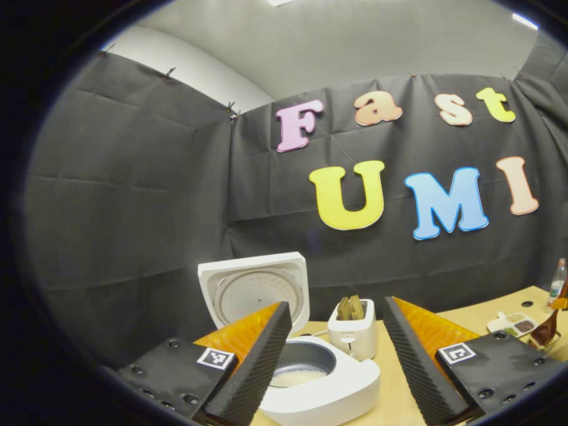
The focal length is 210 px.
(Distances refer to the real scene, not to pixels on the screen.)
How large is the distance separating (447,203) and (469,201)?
11.2 centimetres

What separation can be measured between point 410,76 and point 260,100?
253.0 cm

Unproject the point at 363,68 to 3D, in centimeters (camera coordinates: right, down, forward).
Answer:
(92.8, -224.4, 202.5)

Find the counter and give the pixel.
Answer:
(396, 411)

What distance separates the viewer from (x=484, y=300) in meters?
0.506

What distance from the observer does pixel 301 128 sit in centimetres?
111.0

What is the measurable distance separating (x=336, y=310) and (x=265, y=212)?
691 mm

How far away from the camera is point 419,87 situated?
0.784 metres

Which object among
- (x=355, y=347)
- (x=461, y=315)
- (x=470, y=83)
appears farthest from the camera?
(x=470, y=83)

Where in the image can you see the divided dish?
(513, 324)

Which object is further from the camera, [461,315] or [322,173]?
[322,173]

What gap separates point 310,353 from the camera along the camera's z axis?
17.09 inches

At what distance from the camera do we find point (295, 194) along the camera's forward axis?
104.0cm

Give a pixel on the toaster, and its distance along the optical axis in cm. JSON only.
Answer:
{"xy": [353, 329], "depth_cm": 43.6}

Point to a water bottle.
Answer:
[558, 280]

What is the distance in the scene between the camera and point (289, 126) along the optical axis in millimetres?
1143

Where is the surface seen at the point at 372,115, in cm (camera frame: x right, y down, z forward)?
(43.1, -58.3, 90.3)

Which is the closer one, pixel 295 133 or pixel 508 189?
pixel 508 189

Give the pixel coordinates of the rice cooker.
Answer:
(317, 381)

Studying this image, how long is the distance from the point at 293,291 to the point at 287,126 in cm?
104.1

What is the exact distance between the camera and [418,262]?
72.0 cm

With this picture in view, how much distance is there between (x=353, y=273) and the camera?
0.856m
